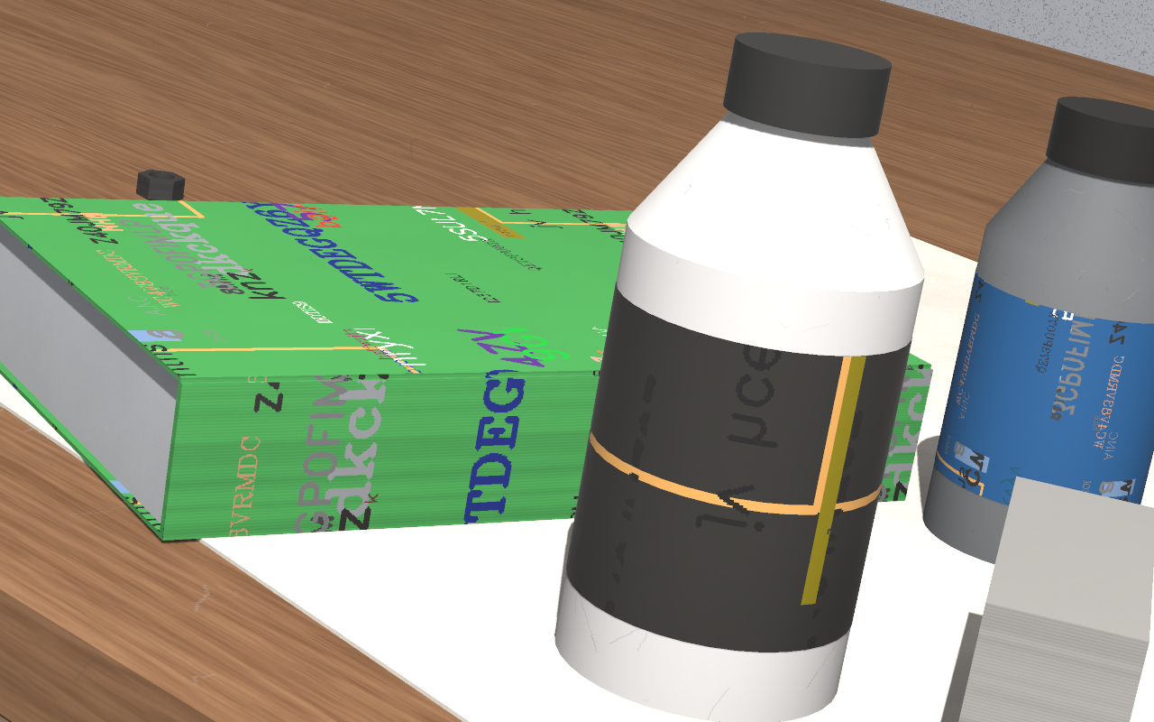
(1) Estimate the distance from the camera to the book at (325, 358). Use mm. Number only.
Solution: 546
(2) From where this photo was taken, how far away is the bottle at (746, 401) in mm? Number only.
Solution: 468
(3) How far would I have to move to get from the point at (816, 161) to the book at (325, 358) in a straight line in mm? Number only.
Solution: 131
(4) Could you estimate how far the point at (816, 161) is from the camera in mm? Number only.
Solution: 469
